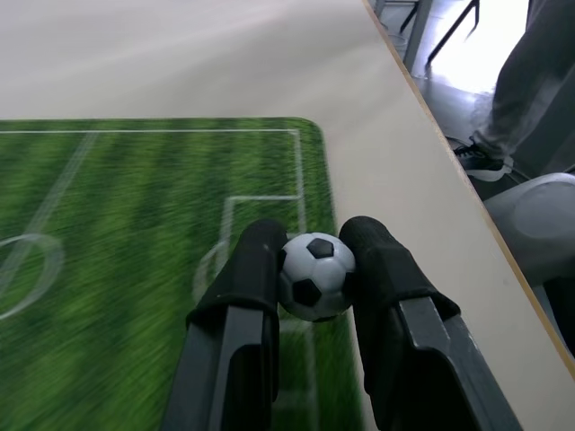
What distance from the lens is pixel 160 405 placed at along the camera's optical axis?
100 mm

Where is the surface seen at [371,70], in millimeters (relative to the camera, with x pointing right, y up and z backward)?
(59, 103, -248)

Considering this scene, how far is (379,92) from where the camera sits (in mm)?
227

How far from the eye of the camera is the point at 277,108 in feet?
0.70

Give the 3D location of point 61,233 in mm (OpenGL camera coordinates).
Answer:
(-95, -7, -147)

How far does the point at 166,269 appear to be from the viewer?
0.13m

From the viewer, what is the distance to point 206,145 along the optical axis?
0.19 metres

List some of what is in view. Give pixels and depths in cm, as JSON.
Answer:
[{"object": "soccer ball", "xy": [314, 275], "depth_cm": 8.1}]

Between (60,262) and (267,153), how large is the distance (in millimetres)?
103

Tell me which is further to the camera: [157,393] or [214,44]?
[214,44]

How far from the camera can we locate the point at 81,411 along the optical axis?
0.10m

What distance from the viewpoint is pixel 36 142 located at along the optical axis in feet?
0.64

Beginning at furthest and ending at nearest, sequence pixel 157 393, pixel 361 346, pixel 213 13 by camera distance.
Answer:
1. pixel 213 13
2. pixel 157 393
3. pixel 361 346

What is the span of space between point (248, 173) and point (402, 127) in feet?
0.30

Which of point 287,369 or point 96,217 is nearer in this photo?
point 287,369

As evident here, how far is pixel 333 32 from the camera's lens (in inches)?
11.62

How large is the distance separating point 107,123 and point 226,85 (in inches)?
3.10

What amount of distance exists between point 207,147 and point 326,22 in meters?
0.20
